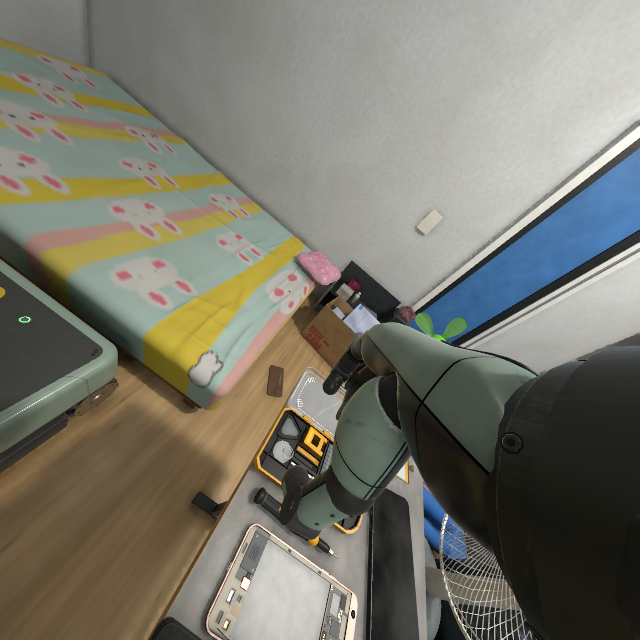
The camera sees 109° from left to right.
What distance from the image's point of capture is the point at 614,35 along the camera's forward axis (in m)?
0.796

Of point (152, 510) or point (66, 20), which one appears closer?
point (152, 510)

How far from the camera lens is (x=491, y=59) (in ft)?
2.991

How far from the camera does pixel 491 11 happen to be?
33.71 inches

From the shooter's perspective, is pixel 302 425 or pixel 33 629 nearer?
pixel 302 425

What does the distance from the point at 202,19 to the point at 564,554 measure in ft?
6.662

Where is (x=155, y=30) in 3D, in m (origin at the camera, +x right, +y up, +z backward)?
(-0.908, 1.598, -1.245)

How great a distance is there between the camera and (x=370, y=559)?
287 millimetres

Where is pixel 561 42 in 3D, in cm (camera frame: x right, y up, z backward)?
(89.8, 103.2, -83.9)

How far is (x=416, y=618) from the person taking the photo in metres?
0.274

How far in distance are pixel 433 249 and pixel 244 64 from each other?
1419 millimetres

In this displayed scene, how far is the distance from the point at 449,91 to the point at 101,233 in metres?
1.498

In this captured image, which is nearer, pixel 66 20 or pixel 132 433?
pixel 132 433

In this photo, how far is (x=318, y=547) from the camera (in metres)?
0.263

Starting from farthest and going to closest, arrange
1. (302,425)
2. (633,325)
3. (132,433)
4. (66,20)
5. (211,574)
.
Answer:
(66,20) → (633,325) → (132,433) → (302,425) → (211,574)

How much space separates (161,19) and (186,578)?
87.68 inches

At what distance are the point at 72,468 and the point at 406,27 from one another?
6.369ft

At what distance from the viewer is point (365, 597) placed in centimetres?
26.6

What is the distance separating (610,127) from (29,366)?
2.018m

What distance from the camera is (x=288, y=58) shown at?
3.666 ft

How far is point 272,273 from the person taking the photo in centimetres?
113.1

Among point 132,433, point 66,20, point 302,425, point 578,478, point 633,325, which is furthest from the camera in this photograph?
point 66,20

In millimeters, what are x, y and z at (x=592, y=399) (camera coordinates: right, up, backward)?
(42, -12, -35)
